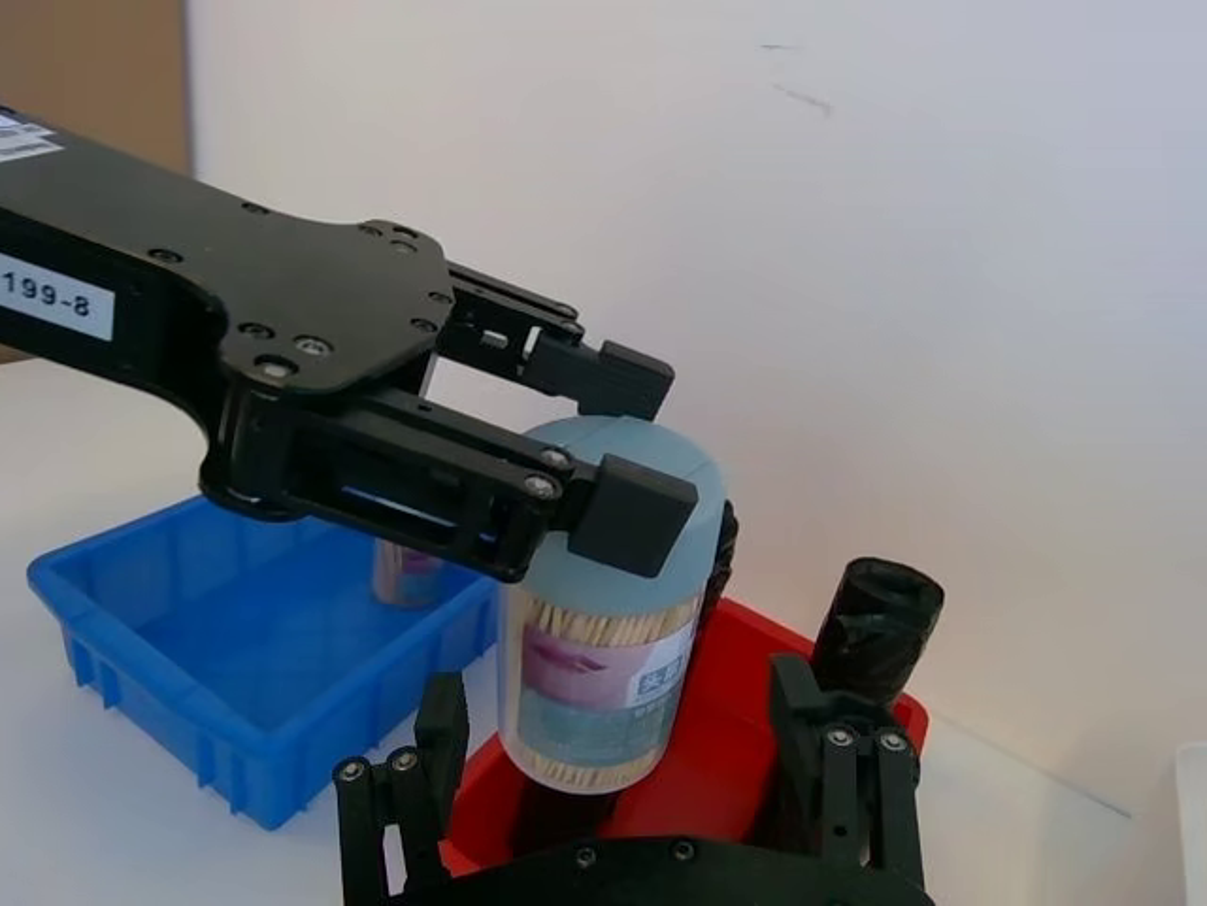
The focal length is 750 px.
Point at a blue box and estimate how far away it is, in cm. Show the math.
Pixel: (236, 633)
Edges: (177, 506), (378, 739)
Size in the image = √((378 - 177)² + (739 - 506)²) = 308 px
Actual size ≈ 17.7 cm
Distance from the camera = focal length · actual size / size in the image = 750 · 17.7 / 308 = 43.1 cm
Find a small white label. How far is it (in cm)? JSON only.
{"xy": [51, 297], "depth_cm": 12.0}
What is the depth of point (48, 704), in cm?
37.8
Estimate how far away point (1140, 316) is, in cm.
38.4
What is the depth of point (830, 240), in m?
0.455
